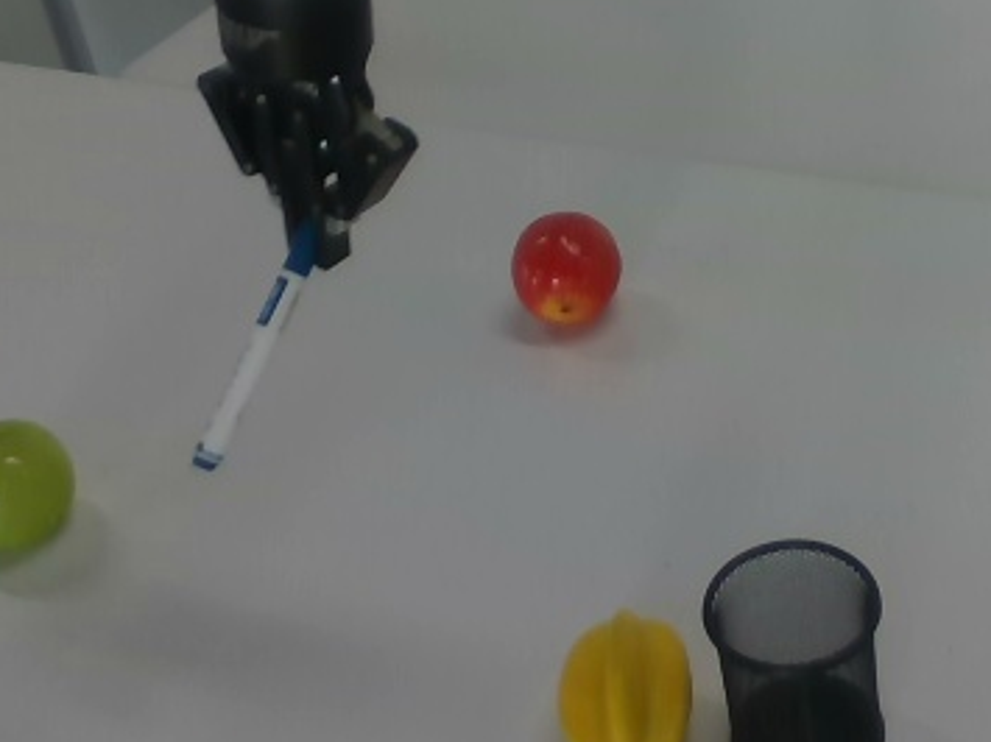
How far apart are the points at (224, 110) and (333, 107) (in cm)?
8.6
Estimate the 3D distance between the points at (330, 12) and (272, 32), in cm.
2.9
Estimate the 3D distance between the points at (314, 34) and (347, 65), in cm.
2.7
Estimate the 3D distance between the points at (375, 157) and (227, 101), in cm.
10.7
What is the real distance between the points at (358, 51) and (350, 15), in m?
0.02
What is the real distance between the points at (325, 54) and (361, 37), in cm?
2.3
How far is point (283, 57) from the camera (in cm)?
80.8
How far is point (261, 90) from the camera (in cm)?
85.2
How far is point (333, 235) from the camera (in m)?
0.90
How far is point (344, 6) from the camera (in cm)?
80.9
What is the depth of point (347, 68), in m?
0.83
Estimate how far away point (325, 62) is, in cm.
81.7
